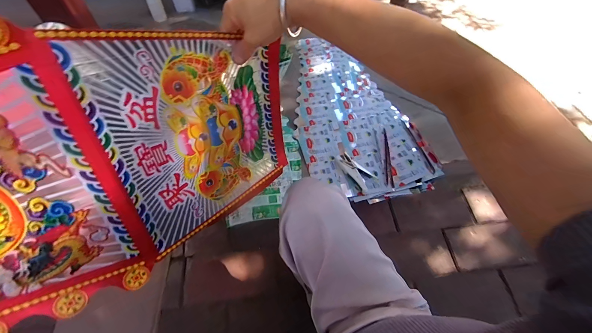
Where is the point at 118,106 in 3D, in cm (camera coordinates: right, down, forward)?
(-19.3, -6.5, 28.7)

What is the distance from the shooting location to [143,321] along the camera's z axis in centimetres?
78.6

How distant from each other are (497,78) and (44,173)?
461 millimetres

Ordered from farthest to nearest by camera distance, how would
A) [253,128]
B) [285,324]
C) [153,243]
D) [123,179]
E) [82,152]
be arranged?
[285,324], [253,128], [153,243], [123,179], [82,152]

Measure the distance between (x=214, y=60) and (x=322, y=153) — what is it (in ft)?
2.228

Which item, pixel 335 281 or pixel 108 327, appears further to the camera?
pixel 108 327

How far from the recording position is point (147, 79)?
298mm

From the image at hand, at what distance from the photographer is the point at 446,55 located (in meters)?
0.261

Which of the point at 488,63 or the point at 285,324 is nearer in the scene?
the point at 488,63

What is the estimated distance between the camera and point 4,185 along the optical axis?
0.260 m

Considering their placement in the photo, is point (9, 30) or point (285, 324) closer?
point (9, 30)

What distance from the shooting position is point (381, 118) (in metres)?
1.051

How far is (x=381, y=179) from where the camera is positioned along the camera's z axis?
0.893m

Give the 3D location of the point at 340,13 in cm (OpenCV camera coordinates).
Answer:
(4.7, -15.9, 27.4)

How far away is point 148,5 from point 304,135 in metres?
1.213

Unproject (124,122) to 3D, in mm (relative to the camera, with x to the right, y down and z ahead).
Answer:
(-191, -49, 294)

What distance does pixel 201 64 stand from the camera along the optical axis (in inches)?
13.07

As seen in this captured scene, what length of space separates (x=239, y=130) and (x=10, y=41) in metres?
0.249

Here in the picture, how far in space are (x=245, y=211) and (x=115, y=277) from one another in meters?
0.493

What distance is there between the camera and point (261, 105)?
1.404ft

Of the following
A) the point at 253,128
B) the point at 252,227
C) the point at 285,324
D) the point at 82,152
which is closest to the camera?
the point at 82,152

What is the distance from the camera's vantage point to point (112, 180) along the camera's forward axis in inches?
11.95

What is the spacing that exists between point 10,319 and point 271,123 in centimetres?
40.3
